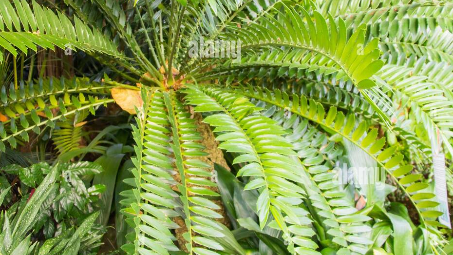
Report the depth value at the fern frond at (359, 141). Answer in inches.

around 70.6 inches

